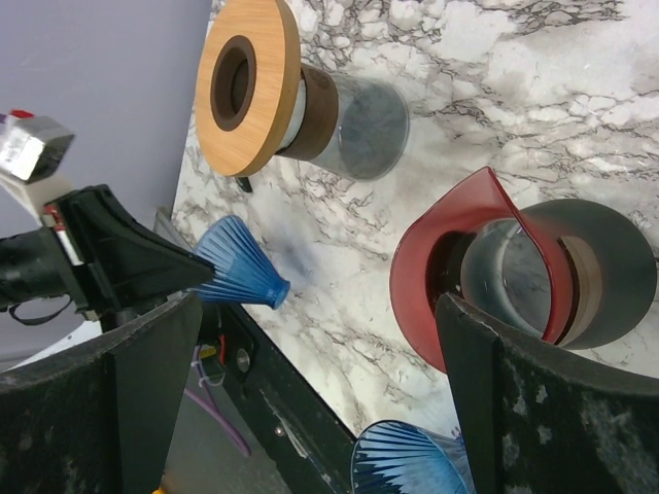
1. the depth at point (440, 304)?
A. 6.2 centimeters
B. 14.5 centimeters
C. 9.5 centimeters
B. 14.5 centimeters
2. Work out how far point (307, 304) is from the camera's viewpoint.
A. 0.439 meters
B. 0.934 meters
A. 0.439 meters
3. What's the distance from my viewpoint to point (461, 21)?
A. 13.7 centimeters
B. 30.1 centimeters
B. 30.1 centimeters
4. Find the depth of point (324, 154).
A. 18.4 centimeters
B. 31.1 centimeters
B. 31.1 centimeters
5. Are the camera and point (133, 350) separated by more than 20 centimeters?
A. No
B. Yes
A. No
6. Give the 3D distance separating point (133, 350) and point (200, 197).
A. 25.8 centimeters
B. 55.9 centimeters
B. 55.9 centimeters
